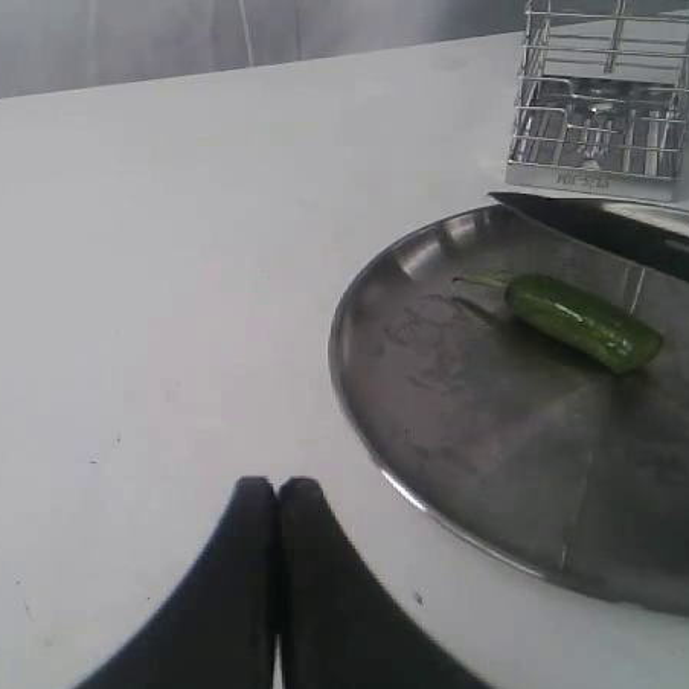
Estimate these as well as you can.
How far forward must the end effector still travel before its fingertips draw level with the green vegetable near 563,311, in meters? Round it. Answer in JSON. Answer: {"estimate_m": 0.23}
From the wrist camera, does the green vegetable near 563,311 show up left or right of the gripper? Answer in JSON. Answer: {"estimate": "right"}
